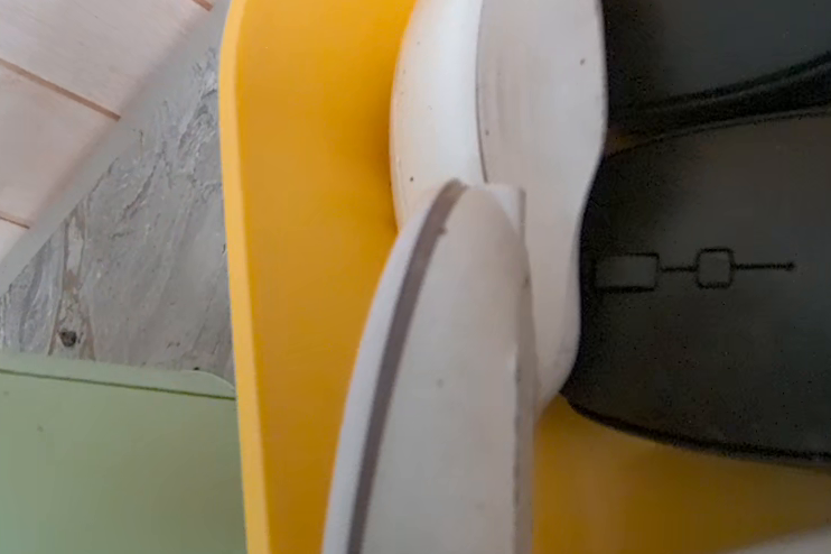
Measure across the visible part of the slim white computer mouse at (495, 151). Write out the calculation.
True size ≈ 4.0 cm
Opposite edges: (390, 138), (596, 165)
Size in the image = √((596 - 390)² + (165 - 138)²) = 208 px
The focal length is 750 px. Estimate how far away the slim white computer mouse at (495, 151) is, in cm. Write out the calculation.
Distance from the camera = focal length · true size / size in the image = 750 · 4.0 / 208 = 14.4 cm
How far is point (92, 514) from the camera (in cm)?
17.3
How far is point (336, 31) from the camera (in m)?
0.176
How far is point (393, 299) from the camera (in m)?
0.082
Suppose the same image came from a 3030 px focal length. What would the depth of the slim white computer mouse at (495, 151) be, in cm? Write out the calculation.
Distance from the camera = focal length · true size / size in the image = 3030 · 4.0 / 208 = 58.3 cm
